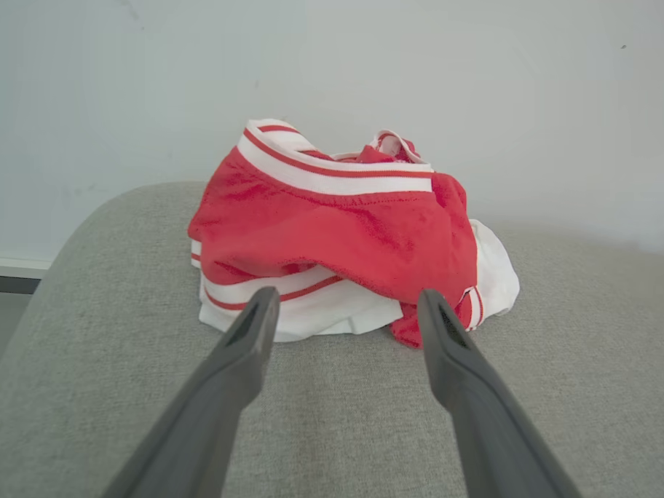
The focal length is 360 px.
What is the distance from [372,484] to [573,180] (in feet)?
1.687

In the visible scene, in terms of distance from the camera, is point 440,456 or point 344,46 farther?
point 344,46

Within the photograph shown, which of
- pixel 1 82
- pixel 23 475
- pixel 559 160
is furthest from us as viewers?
pixel 559 160

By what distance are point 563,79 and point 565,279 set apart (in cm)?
25.5

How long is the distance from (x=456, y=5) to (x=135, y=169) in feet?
1.285

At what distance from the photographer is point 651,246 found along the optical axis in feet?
1.912

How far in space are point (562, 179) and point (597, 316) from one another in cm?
30.2

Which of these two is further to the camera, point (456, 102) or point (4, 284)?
point (4, 284)

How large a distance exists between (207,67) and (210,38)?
27 millimetres

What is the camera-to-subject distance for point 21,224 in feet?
1.550

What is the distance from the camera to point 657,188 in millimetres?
499

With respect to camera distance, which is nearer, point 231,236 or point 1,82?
point 231,236

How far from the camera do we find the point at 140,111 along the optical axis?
0.393m

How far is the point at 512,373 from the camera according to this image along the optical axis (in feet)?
0.633

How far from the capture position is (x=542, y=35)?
14.37 inches

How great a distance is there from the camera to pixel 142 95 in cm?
38.4

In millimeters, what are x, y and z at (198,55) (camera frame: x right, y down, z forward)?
(-131, -190, 364)

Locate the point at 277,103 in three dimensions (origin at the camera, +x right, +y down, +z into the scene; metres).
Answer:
(-0.059, -0.158, 0.398)

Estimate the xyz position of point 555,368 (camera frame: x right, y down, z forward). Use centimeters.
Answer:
(13.7, 7.3, 20.1)

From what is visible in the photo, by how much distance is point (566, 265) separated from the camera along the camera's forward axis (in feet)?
0.995

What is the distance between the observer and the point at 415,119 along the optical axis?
0.417 m

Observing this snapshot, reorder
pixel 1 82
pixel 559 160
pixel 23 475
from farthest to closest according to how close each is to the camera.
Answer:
pixel 559 160 → pixel 1 82 → pixel 23 475

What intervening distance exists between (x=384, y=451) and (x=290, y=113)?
1.175 ft
